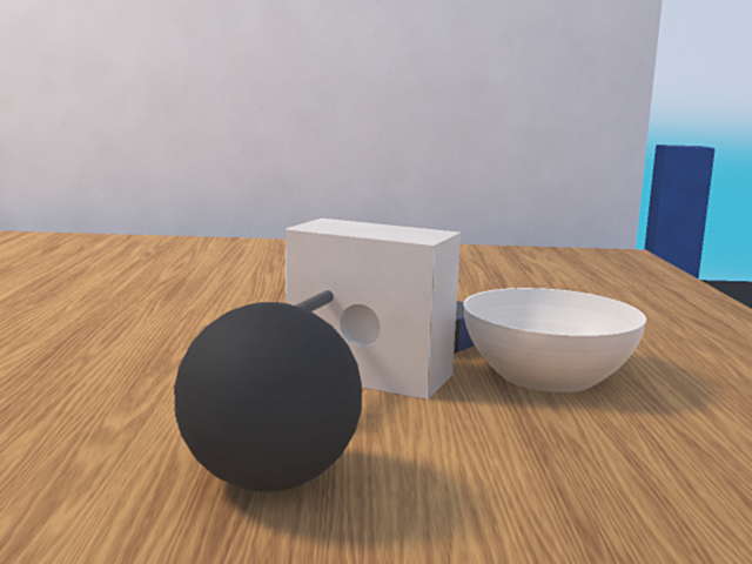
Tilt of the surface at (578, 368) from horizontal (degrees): 60
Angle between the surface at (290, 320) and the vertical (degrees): 68
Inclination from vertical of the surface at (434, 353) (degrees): 0
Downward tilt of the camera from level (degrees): 13
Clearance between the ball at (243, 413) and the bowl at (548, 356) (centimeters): 11.2
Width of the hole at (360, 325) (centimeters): 2.3
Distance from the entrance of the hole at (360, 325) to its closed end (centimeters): 0.5
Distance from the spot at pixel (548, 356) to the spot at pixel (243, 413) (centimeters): 18.8
